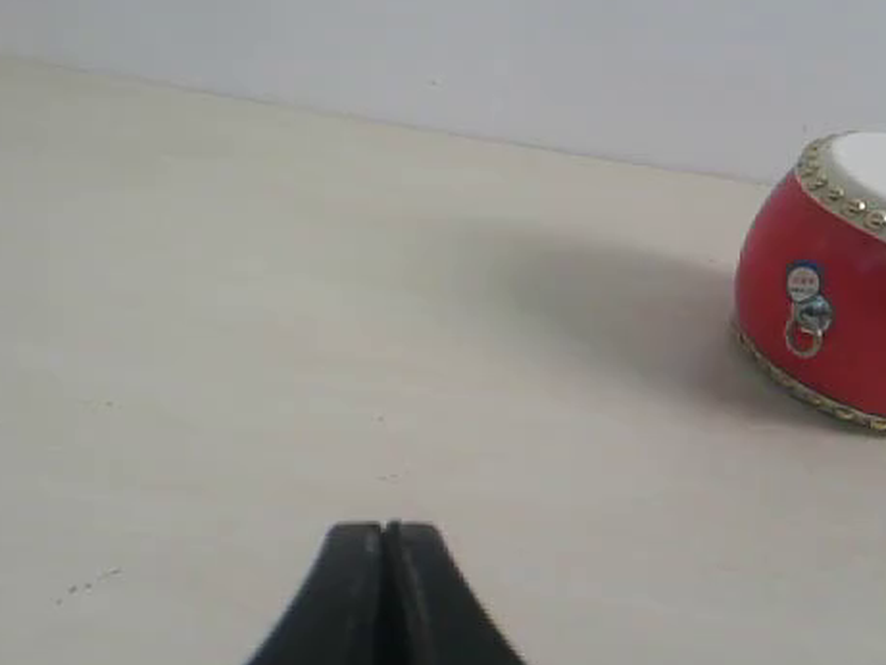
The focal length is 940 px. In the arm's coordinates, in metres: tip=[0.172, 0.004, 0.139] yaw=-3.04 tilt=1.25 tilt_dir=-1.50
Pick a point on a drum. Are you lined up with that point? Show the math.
Drum: at (881, 287)
Spot straight below the gripper: below the image
Gap right in the image ≈ 0.222 m
Gap up in the image ≈ 0.255 m
Image right, in the arm's axes = (cos(yaw), sin(yaw)) = (cos(-3.04), sin(-3.04)) = (-0.995, -0.101)
Image up, in the arm's axes = (-sin(yaw), cos(yaw)) = (0.101, -0.995)
Move = gap right * image right + gap up * image up = 0.222 * (-0.995, -0.101) + 0.255 * (0.101, -0.995) = (-0.195, -0.276) m
New position = tip + move = (0.172, 0.004) + (-0.195, -0.276) = (-0.023, -0.272) m
Length of the move = sqrt((-0.195)^2 + (-0.276)^2) = 0.338 m
Lined up (within 0.02 m)? 0.338 >= 0.02, so no
